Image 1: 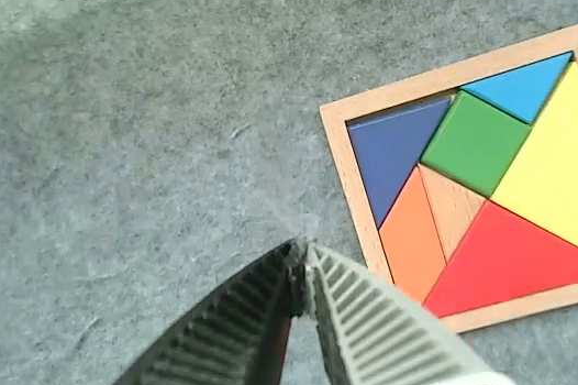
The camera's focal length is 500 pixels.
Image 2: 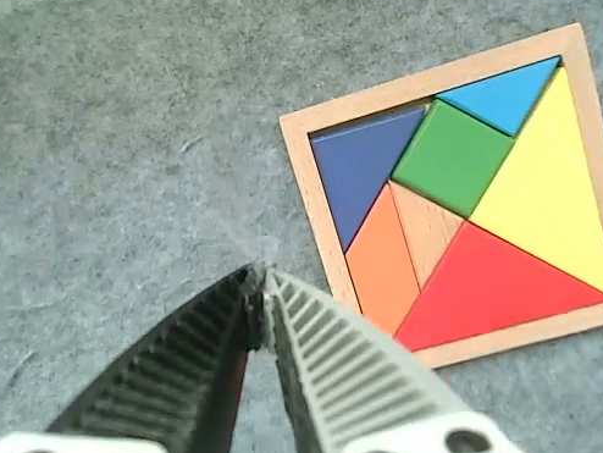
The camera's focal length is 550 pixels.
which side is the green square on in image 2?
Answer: Right
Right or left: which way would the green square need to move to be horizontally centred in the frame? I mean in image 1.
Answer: Left
